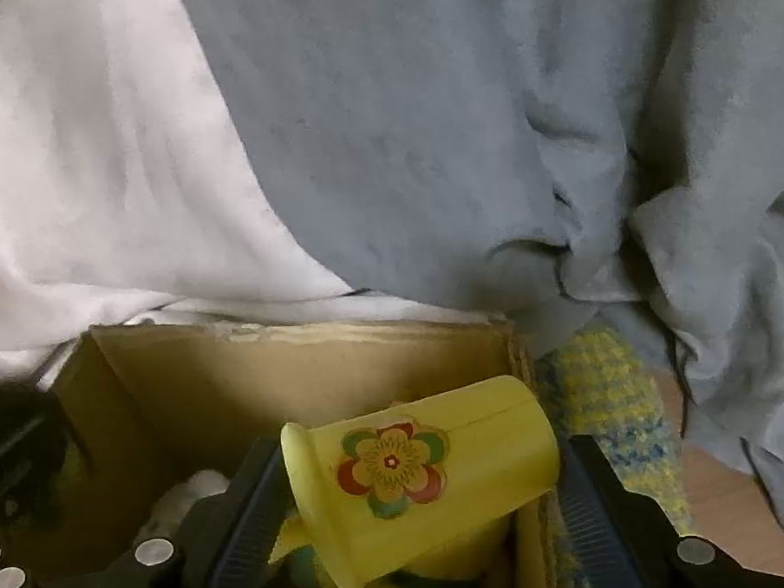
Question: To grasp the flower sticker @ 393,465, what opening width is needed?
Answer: 2.1 centimetres

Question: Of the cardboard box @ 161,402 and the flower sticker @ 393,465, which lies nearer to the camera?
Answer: The flower sticker

